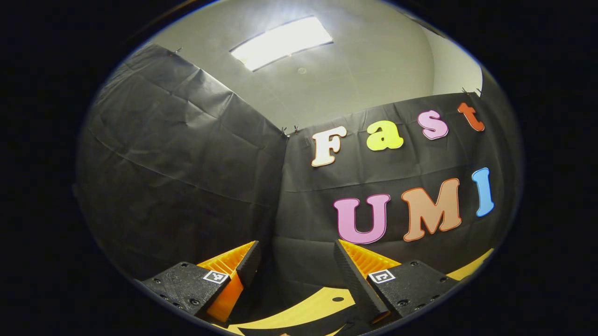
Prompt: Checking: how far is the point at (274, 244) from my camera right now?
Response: Roughly 84.1 centimeters from the viewpoint.

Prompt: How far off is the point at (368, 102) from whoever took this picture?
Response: 97.8 centimeters from the camera.

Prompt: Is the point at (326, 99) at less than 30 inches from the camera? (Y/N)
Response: N

